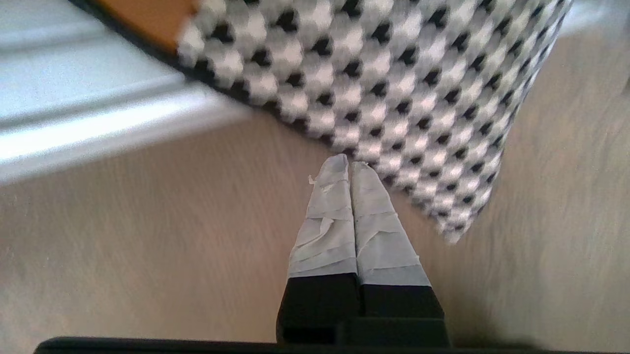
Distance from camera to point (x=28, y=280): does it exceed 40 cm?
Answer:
No
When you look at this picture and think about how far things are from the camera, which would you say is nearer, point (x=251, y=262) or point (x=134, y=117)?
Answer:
point (x=134, y=117)
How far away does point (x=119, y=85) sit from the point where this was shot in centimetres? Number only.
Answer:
21.5
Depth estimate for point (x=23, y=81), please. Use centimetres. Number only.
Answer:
19.4
